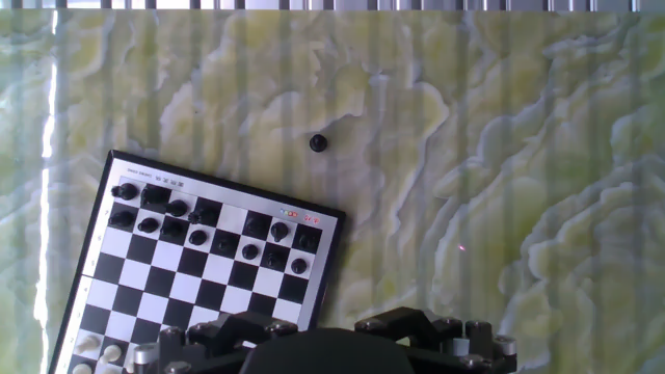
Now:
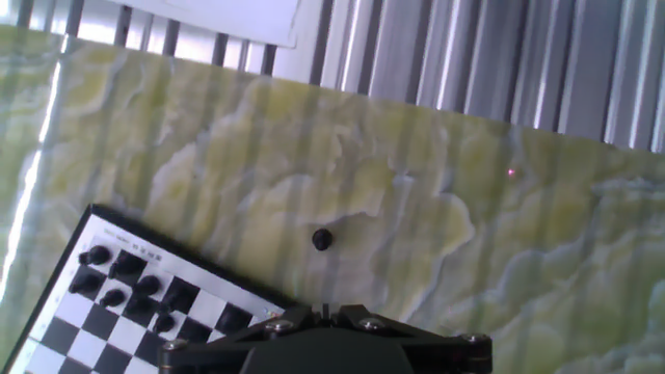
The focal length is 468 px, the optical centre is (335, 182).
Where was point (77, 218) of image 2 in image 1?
[101, 167]
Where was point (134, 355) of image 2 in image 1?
[177, 271]
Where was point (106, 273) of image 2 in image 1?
[138, 206]
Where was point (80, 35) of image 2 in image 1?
[69, 6]
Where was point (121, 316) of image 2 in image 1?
[158, 240]
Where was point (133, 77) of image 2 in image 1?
[123, 34]
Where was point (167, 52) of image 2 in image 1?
[150, 6]
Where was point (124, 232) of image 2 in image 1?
[145, 168]
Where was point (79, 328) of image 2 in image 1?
[124, 258]
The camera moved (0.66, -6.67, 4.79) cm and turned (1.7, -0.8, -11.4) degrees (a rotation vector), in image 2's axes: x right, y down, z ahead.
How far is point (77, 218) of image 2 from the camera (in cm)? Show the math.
Same point in image 1: (101, 167)
Lens distortion: small
Corrected for the turn = (101, 167) rotated by (-1.7, 0.8, 11.4) degrees = (116, 136)
Disparity in y = 136 - 218 = -82 px
Pixels from centre = 136 - 182 = -46 px
Depth = (focal length × move down - pixels from centre × move ahead) / disparity = (468 × (-6.67) - (-46) × 4.79) / (-82) = (-3121.56 - (-220.34)) / (-82) = -2901.22 / (-82) = 35.4 cm
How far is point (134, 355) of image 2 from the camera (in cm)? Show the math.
Same point in image 1: (177, 271)
Lens distortion: small
Corrected for the turn = (177, 271) rotated by (-1.7, 0.8, 11.4) degrees = (168, 252)
Disparity in y = 252 - 355 = -103 px
Pixels from centre = 252 - 182 = 70 px
Depth = (focal length × move down - pixels from centre × move ahead) / disparity = (468 × (-6.67) - 70 × 4.79) / (-103) = (-3121.56 - 335.3) / (-103) = -3456.86 / (-103) = 33.6 cm
